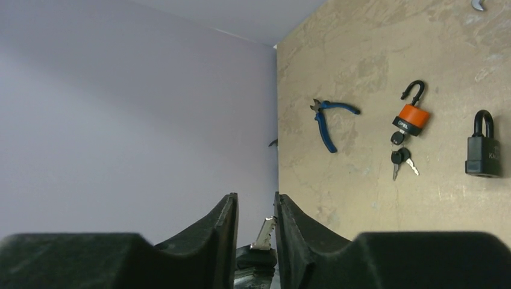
The distance from the fingertips to the key at x=403, y=150 is 40.2 centimeters.
The black padlock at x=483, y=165 is located 32.3 centimeters from the end effector's fingertips.
